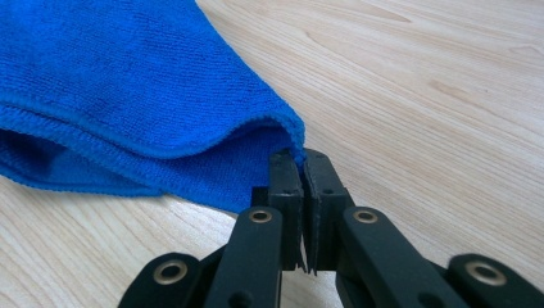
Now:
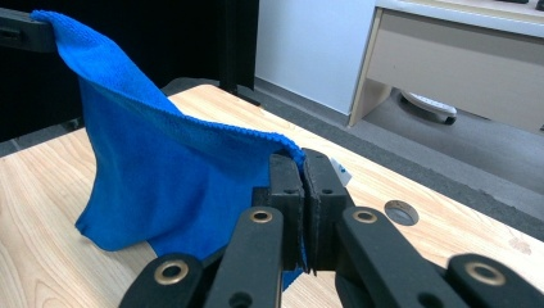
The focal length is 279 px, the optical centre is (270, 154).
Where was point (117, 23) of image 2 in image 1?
out of view
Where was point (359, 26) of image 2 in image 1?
out of view
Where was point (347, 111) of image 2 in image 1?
out of view
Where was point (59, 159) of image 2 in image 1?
out of view
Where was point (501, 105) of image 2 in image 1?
out of view
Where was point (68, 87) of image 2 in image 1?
out of view
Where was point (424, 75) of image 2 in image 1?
out of view
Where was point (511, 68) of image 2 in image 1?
out of view
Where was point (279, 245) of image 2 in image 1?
on the gripper
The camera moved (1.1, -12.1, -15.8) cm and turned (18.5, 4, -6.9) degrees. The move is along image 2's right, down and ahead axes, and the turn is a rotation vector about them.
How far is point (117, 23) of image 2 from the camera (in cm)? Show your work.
Same point in image 1: out of view, so can't triangulate
Estimated depth: about 128.0 cm
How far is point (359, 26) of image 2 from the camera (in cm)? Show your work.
Same point in image 1: out of view, so can't triangulate
Estimated depth: about 139.1 cm
